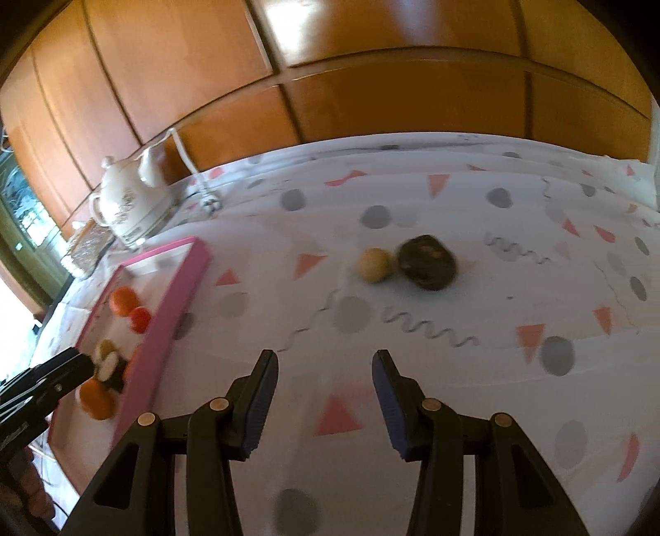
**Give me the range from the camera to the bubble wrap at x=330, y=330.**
I don't see the bubble wrap anywhere in the frame.

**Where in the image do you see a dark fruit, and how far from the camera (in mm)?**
x=427, y=262, 163 millimetres

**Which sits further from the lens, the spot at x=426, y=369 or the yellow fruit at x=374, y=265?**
The yellow fruit at x=374, y=265

